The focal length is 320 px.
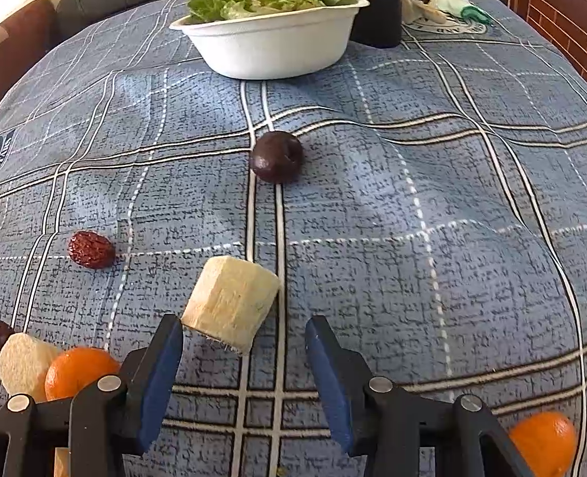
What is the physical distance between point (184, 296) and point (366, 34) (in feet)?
0.849

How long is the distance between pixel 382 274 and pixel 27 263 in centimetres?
21.7

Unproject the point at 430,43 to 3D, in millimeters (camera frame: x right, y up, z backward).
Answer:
(139, 182, -243)

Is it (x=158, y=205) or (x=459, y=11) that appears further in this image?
(x=459, y=11)

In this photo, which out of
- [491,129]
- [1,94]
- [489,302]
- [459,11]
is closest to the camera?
[489,302]

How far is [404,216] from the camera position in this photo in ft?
0.480

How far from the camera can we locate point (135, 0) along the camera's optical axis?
956 millimetres

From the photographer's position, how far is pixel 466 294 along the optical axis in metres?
0.126

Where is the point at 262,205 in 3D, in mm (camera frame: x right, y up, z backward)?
(-16, 17, -164)

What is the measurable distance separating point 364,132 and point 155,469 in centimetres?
19.3

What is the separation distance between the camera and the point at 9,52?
0.821 m

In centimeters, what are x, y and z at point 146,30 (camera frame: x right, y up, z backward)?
(-20.9, 32.1, -36.9)

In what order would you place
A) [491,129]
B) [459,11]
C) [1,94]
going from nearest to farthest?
[491,129]
[459,11]
[1,94]

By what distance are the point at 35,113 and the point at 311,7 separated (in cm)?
36.4

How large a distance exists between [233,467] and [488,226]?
0.154 meters

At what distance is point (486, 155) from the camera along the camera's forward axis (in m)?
0.160

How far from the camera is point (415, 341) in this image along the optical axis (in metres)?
0.120

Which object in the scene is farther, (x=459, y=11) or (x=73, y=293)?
(x=459, y=11)

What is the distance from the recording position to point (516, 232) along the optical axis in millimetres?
131

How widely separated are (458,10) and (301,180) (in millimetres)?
323

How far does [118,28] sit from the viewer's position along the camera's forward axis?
39.4 centimetres

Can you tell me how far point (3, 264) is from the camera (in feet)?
0.525

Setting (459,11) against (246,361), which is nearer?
(246,361)
